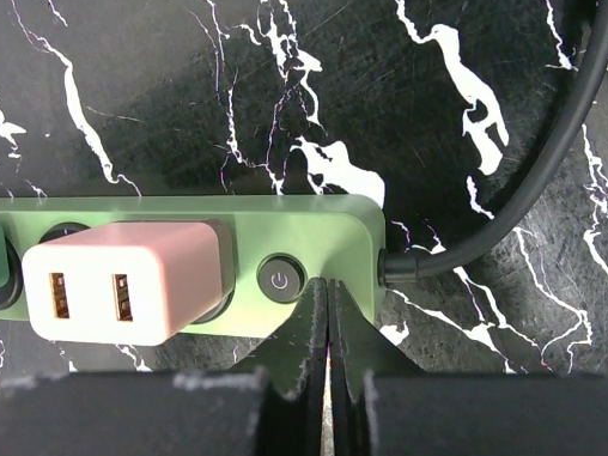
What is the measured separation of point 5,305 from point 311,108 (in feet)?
0.471

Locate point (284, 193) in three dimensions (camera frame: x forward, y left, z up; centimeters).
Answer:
(18.0, 0.7, 1.3)

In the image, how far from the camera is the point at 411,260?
0.527ft

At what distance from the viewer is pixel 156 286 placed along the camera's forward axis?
114 mm

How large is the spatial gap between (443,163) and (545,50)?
1.86 inches

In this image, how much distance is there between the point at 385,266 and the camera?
0.515ft

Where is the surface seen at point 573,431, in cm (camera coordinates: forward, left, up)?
(3.0, -1.8, -1.4)

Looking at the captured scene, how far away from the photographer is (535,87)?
0.147 m

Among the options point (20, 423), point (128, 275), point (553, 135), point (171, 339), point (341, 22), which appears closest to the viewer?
point (20, 423)

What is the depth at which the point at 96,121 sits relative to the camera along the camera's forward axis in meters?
0.196

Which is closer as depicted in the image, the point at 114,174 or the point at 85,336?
the point at 85,336

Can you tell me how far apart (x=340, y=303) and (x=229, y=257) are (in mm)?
50

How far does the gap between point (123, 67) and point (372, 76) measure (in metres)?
0.098

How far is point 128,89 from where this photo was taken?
188 mm

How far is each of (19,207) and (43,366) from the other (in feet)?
0.302

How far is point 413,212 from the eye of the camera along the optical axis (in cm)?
16.8

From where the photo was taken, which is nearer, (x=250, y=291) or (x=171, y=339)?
(x=250, y=291)

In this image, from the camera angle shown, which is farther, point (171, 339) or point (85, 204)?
point (171, 339)

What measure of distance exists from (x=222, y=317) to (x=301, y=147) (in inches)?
2.66

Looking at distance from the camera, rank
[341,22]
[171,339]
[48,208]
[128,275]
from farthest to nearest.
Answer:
[171,339]
[48,208]
[341,22]
[128,275]

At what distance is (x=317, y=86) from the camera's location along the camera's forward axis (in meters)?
0.167

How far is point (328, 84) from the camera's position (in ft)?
0.544

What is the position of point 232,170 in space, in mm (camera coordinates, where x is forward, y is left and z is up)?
(184, 27, 22)
